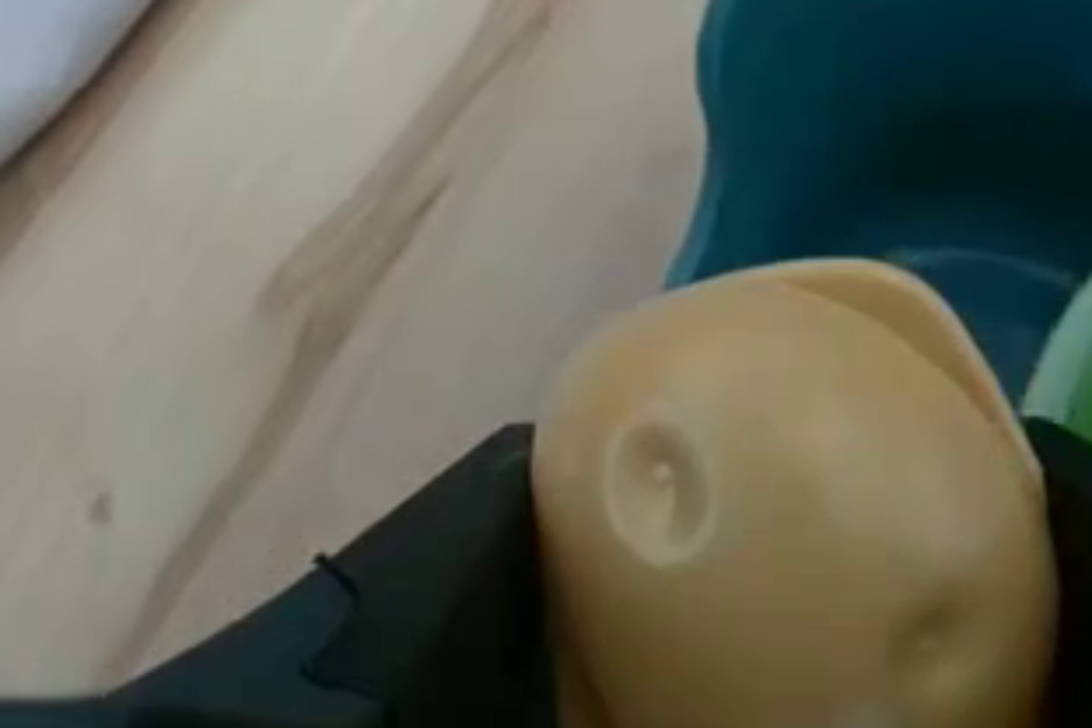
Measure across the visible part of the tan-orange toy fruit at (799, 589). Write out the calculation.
Physical size ≈ 3.8 cm
Endpoints: (552, 618), (1053, 560)
Size in the image = √((1053 - 552)² + (618 - 560)²) = 504 px
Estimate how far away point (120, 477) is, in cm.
14.5
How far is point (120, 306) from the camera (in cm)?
15.1
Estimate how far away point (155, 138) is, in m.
0.157
